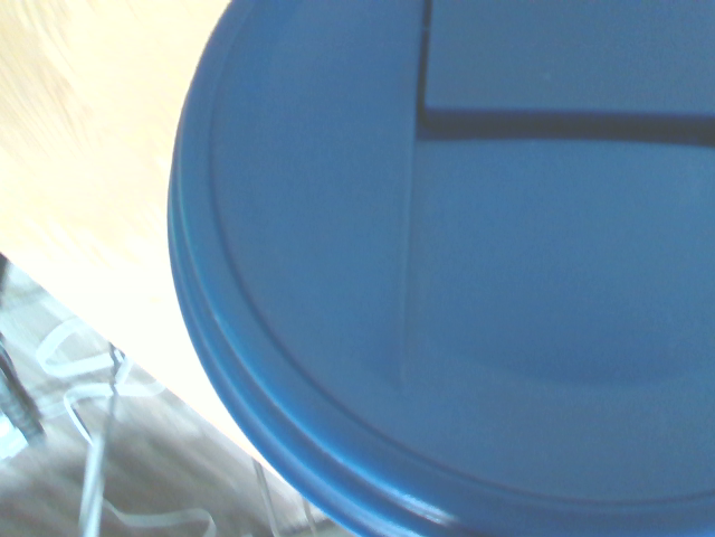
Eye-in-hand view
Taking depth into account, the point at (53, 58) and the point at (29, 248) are 12.8 centimetres apart.
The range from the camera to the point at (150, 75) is 36.2 centimetres.
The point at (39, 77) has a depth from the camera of 35.1 centimetres.
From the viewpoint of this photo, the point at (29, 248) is 41.8 centimetres away.
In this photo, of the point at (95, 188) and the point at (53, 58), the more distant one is the point at (95, 188).
